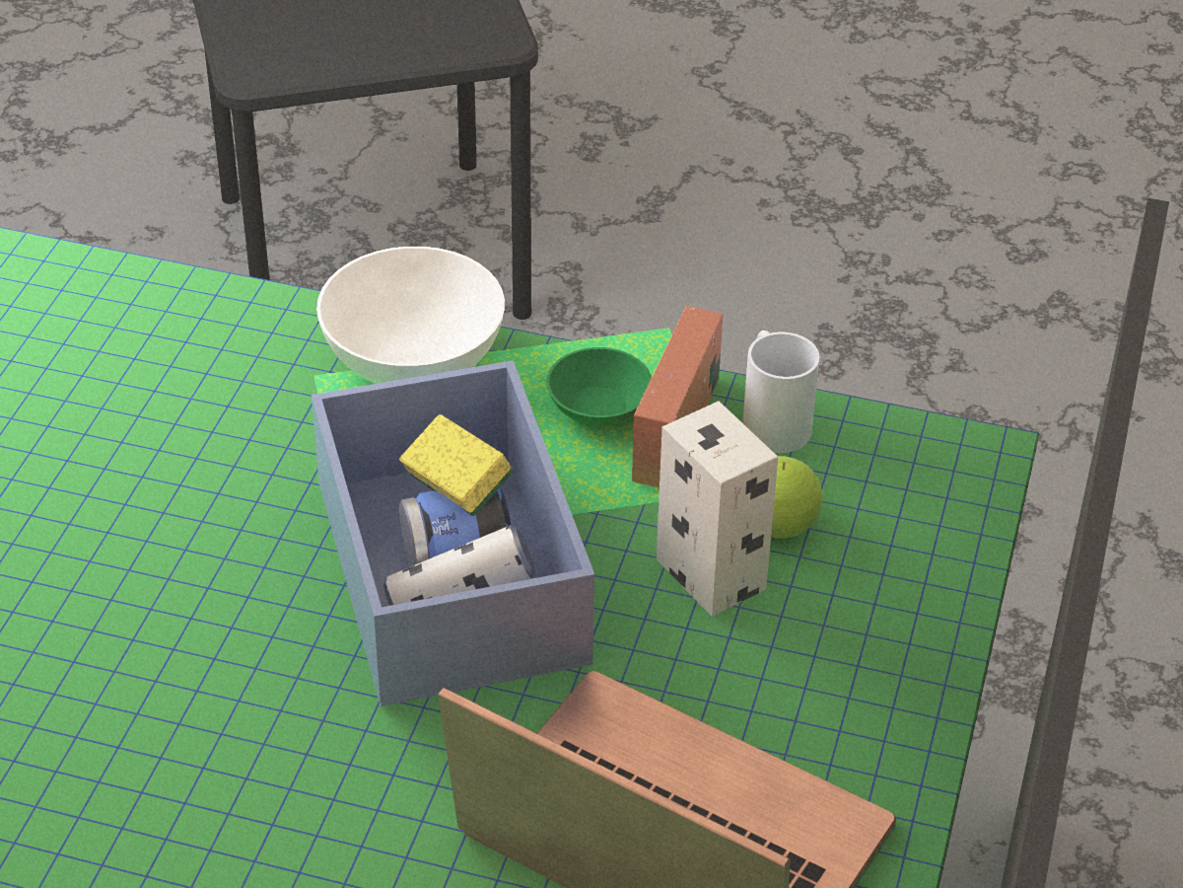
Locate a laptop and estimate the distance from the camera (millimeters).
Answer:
[637,826], 1859 millimeters

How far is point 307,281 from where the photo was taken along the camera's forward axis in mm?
3561

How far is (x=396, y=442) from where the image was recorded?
2338mm

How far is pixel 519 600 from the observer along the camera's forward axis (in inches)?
82.81

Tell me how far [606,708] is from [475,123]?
5.793 ft

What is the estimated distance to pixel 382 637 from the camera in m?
2.088

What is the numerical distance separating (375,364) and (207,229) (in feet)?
4.410

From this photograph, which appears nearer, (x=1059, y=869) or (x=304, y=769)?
(x=304, y=769)

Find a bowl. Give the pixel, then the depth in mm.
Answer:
(597,385), 2467 mm

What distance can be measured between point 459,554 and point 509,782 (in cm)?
31.2

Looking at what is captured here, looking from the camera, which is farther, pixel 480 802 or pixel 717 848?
pixel 480 802

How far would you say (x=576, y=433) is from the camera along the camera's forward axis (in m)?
2.419

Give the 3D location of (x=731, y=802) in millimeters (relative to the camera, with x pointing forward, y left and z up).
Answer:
(2058, -122, -312)

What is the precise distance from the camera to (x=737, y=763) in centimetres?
209.1

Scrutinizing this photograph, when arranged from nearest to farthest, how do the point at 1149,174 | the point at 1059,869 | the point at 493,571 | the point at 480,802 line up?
1. the point at 480,802
2. the point at 493,571
3. the point at 1059,869
4. the point at 1149,174

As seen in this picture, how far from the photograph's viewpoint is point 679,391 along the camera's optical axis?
2.332 meters

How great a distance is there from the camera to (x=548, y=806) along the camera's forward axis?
1.919 meters

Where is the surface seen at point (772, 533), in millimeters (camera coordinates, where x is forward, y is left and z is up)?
(2283, -175, -86)

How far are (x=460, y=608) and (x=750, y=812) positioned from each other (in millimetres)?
310
